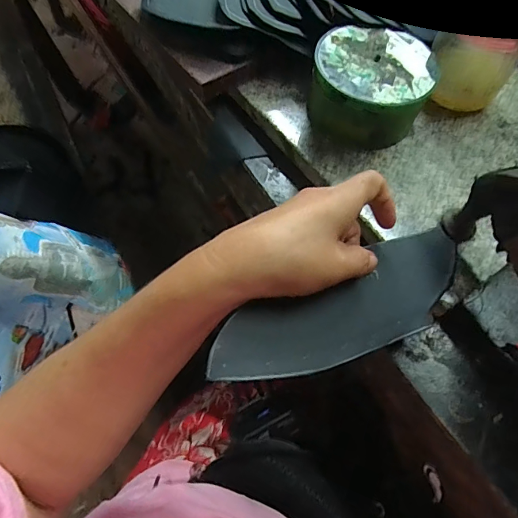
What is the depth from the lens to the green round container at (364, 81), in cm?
35.6
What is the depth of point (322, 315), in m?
0.256
